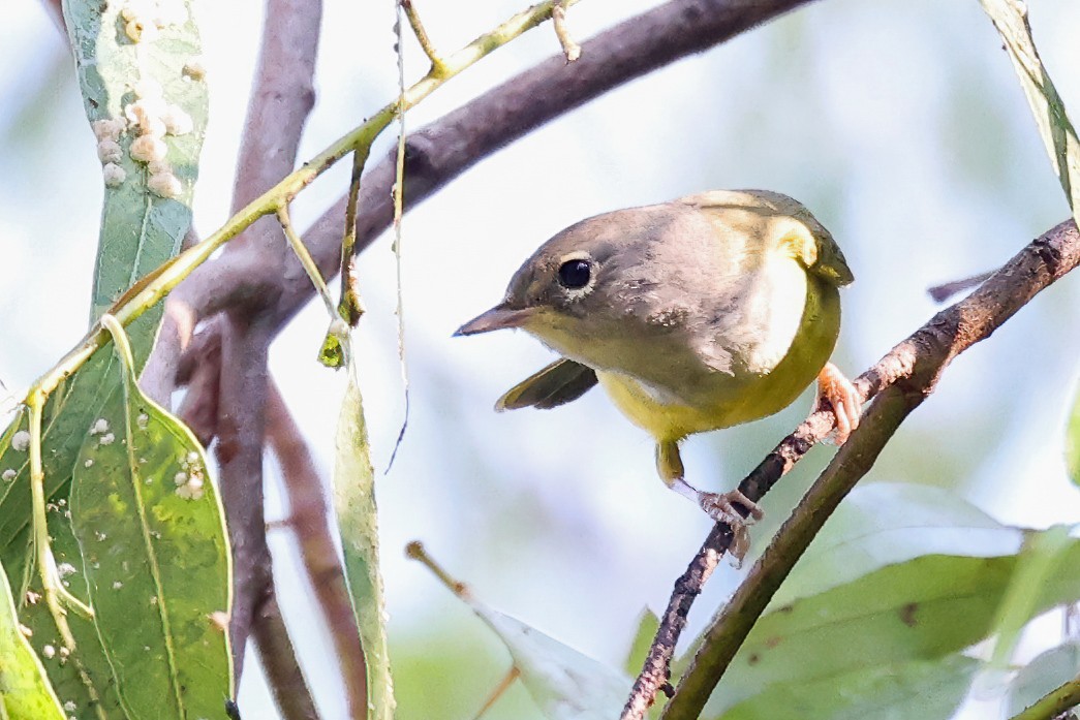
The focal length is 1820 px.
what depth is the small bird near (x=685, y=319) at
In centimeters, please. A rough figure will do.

Maybe 38 cm.

